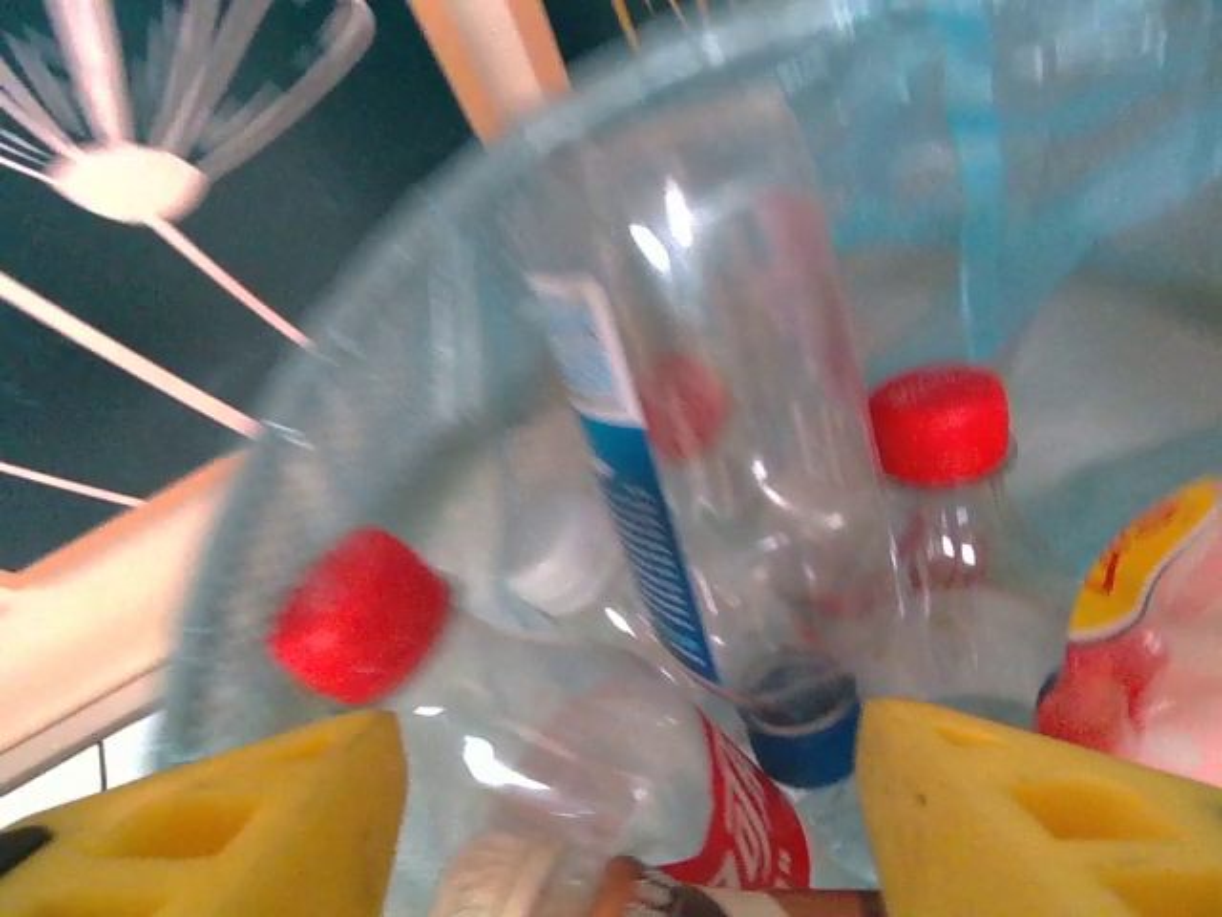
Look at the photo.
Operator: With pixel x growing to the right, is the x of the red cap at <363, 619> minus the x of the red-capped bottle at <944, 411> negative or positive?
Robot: negative
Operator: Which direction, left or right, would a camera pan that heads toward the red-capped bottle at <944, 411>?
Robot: right
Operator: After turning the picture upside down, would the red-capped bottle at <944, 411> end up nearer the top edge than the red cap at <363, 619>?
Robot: no
